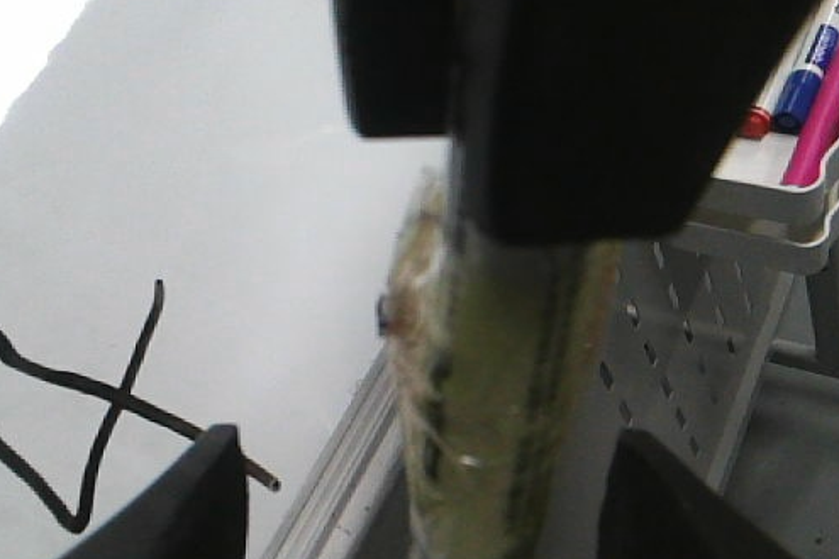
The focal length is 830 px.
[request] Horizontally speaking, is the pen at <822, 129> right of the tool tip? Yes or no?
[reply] Yes.
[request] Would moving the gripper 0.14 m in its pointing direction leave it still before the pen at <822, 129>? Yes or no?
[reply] Yes.
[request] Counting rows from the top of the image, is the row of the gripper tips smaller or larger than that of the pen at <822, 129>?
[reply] Larger.
